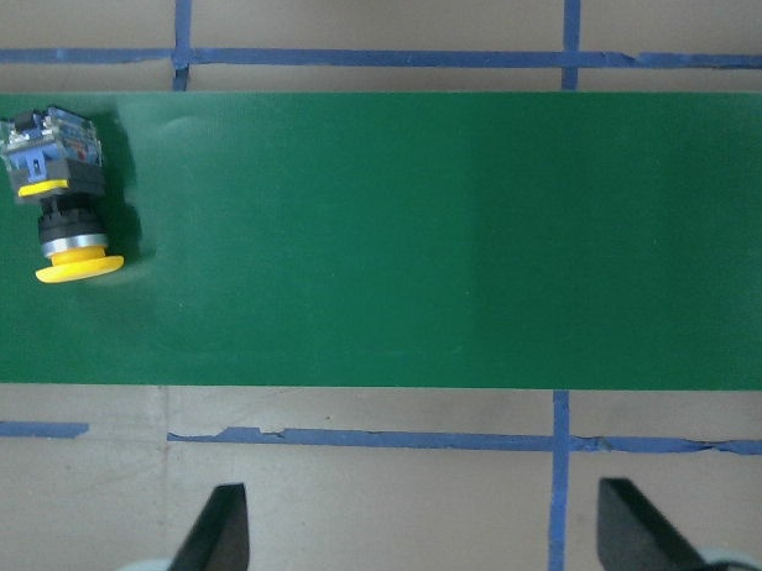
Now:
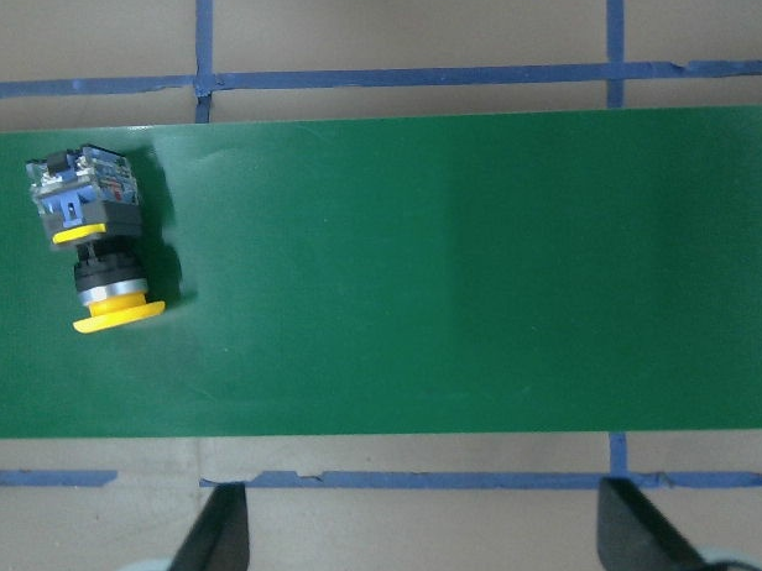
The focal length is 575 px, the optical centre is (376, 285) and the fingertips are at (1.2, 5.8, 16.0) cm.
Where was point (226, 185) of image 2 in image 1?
[186, 150]
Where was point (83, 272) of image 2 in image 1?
[46, 225]
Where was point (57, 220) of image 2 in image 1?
[22, 175]
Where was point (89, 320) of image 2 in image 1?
[51, 269]
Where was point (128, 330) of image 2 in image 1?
[88, 283]
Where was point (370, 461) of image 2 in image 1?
[329, 420]
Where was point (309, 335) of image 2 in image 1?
[260, 293]
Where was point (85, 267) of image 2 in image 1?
[48, 220]
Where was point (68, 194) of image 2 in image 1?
[33, 151]
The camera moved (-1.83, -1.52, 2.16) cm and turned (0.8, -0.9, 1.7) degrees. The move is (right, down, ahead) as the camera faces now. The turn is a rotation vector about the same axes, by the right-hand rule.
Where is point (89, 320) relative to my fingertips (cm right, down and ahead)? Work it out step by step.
In image 1: (51, 269)
Lens distortion: small
With the camera's turn undone = (51, 269) rotated by (-0.8, 0.9, -1.7) degrees = (63, 287)
Shift in y = 287 - 320 = -33 px
Pixels from centre = 287 - 285 = 2 px
Depth = (focal length * move down - pixels from centre * move ahead) / shift = (575 * (-1.52) - 2 * 2.16) / (-33) = (-874 - 4.32) / (-33) = -878.32 / (-33) = 26.6 cm
Right of the camera = (x - centre x) * depth / focal length = (89 - 376) * 26.6 / 575 = -13.3 cm
Down from the camera = (y - centre y) * depth / focal length = (320 - 285) * 26.6 / 575 = 1.6 cm
Offset = (right, down, depth) - fingertips = (-13.3, 1.6, 26.6) - (1.2, 5.8, 16.0) = (-14.5, -4.2, 10.6) cm
Is that point where the fingertips would close? no
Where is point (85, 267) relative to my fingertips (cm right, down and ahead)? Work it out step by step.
In image 1: (48, 220)
Lens distortion: small
With the camera's turn undone = (48, 220) rotated by (-0.8, 0.9, -1.7) degrees = (59, 238)
Shift in y = 238 - 267 = -29 px
Pixels from centre = 238 - 285 = -47 px
Depth = (focal length * move down - pixels from centre * move ahead) / shift = (575 * (-1.52) - (-47) * 2.16) / (-29) = (-874 - (-101.52)) / (-29) = -772.48 / (-29) = 26.6 cm
Right of the camera = (x - centre x) * depth / focal length = (85 - 376) * 26.6 / 575 = -13.5 cm
Down from the camera = (y - centre y) * depth / focal length = (267 - 285) * 26.6 / 575 = -0.8 cm
Offset = (right, down, depth) - fingertips = (-13.5, -0.8, 26.6) - (1.2, 5.8, 16.0) = (-14.7, -6.6, 10.6) cm
Is that point where the fingertips would close? no
